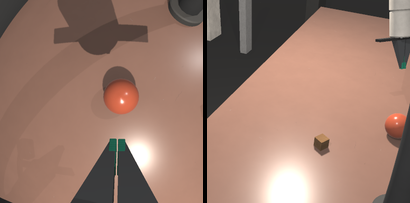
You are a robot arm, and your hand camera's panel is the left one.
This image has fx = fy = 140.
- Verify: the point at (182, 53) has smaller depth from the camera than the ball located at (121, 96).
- No.
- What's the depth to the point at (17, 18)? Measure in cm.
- 31.4 cm.
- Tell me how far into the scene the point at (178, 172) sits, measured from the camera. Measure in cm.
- 25.7 cm.
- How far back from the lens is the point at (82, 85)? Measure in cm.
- 28.5 cm.
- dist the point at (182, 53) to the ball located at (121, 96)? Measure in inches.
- 6.6 in.
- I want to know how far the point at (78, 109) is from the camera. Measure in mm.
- 289 mm.
